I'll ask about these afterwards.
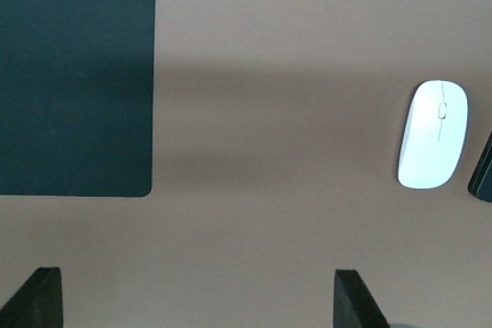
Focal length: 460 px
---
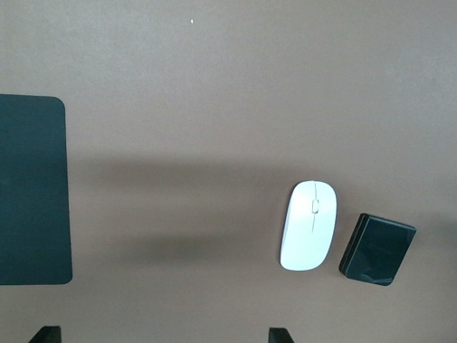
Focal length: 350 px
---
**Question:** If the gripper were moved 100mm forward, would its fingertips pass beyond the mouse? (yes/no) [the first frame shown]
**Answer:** No.

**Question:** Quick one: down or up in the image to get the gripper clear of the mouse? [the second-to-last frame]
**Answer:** down

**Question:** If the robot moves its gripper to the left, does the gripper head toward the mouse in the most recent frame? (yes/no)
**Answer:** No.

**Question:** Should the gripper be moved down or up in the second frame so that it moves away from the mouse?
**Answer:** down

